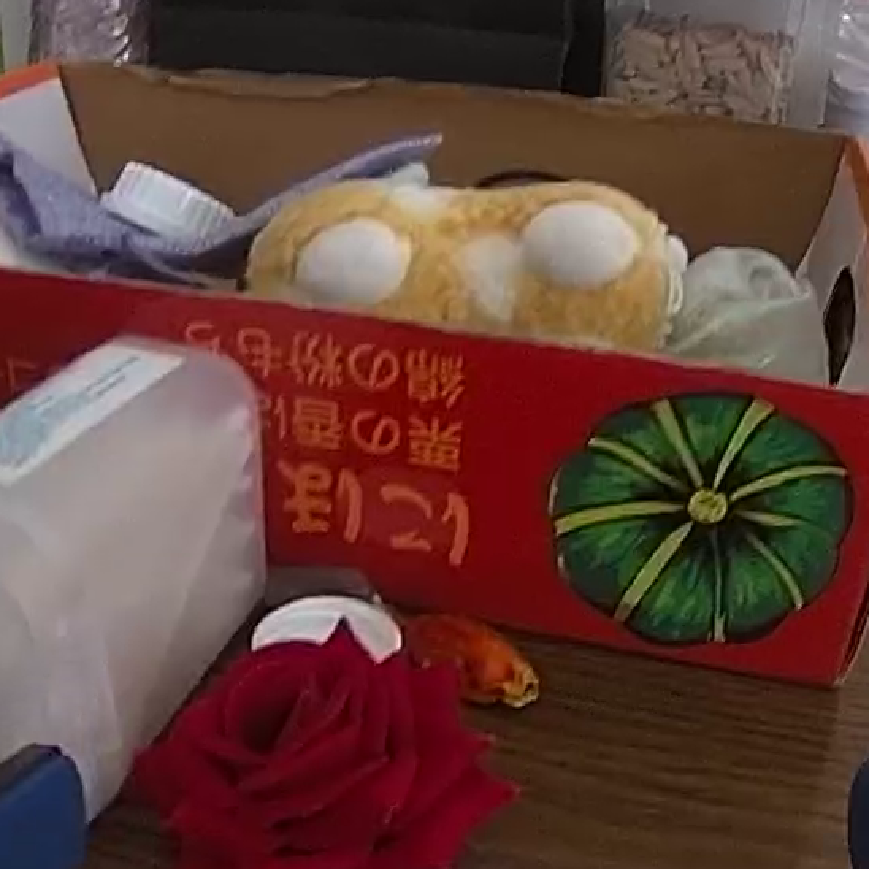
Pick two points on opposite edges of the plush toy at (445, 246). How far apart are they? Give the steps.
Real size ≈ 9.6 cm
Opposite edges: (267, 224), (684, 276)
Size in pixels = √((684 - 267)² + (276 - 224)²) = 420 px
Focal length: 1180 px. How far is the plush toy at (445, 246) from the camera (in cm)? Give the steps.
Depth = focal length × real size / size in pixels = 1180 × 9.6 / 420 = 27.0 cm
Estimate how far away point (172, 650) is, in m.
0.205
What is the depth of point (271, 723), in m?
0.185
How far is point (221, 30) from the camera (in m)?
0.649
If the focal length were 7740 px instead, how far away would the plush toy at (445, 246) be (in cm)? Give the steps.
Depth = focal length × real size / size in pixels = 7740 × 9.6 / 420 = 176.9 cm
